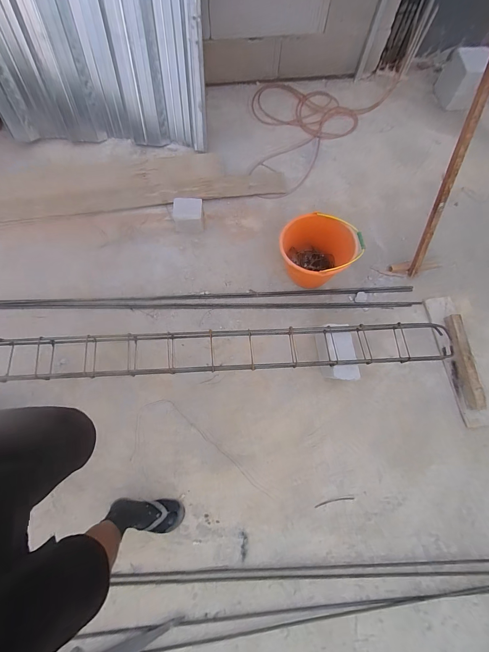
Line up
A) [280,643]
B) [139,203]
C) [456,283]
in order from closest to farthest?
[280,643]
[456,283]
[139,203]

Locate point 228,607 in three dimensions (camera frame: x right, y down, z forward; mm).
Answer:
(-56, 993, 1019)

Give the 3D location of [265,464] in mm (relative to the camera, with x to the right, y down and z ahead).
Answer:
(84, 559, 1166)

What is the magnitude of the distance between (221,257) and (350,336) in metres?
0.754

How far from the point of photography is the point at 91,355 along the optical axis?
1.332 meters

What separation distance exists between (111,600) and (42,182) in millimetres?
2173

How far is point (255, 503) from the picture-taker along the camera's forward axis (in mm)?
1116

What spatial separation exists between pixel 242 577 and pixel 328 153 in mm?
2101

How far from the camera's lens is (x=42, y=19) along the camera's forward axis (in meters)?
1.554

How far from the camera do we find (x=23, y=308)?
140.8 centimetres

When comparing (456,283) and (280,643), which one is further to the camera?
(456,283)

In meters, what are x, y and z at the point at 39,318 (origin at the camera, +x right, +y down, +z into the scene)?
(-0.990, -0.037, 1.394)

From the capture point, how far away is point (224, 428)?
1243 mm

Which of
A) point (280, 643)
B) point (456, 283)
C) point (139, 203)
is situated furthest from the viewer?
point (139, 203)

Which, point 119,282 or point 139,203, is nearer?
point 119,282

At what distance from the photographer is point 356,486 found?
1139mm

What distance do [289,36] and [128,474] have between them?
2626 mm

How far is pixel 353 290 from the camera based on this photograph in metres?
1.432

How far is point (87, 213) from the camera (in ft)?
5.813

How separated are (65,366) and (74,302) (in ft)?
1.048

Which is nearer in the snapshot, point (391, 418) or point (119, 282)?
point (391, 418)

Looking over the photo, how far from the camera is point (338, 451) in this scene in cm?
116.7

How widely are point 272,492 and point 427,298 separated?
44.86 inches
